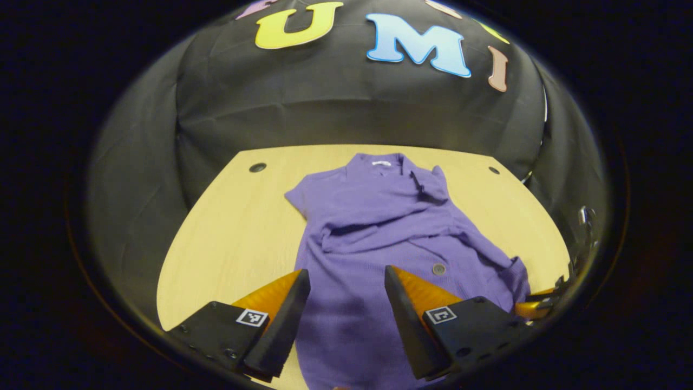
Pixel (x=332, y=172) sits 17.0 in from the camera.
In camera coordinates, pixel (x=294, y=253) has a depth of 10.3 in.
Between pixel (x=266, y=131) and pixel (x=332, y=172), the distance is 14.4 in.
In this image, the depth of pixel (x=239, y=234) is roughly 11.3 in.
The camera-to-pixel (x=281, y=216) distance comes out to 12.9 in.
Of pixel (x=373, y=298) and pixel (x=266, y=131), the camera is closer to pixel (x=373, y=298).
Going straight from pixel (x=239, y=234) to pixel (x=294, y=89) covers 20.5 in.
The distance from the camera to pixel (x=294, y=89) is 17.7 in.
